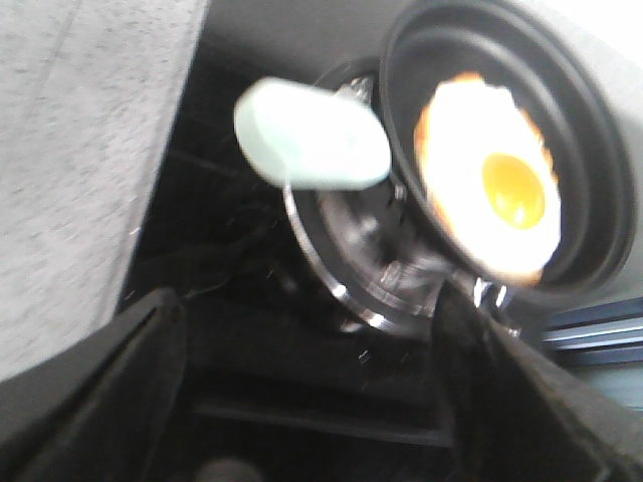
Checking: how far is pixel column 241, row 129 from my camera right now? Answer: 14.4 cm
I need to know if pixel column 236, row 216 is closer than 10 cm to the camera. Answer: no
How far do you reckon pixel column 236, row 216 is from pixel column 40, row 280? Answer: 9.1 cm
